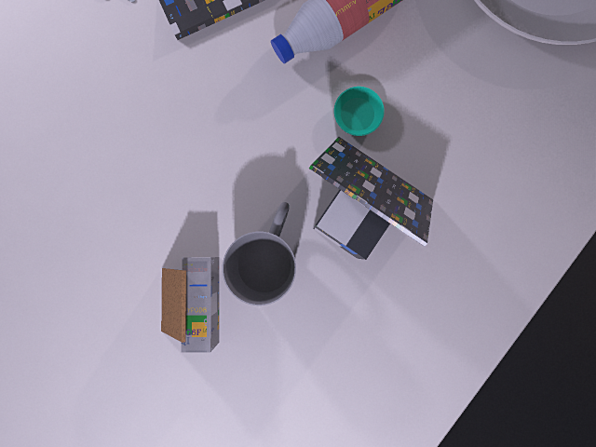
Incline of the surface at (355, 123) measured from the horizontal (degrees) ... 0 deg
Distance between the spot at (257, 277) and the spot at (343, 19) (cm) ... 30.5 cm
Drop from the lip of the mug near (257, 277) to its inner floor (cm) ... 8.1 cm
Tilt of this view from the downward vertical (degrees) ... 3 deg
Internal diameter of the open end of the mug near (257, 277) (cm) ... 7.2 cm
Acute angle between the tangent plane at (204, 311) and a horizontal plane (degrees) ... 0 deg
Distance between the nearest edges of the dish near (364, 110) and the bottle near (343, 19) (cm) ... 5.0 cm
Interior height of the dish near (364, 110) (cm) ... 1.4 cm
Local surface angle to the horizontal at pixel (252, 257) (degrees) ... 0 deg
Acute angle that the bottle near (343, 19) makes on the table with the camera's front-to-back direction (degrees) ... 57 deg
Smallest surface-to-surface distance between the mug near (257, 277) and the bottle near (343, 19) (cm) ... 16.3 cm
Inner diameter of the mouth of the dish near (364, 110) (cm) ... 5.5 cm
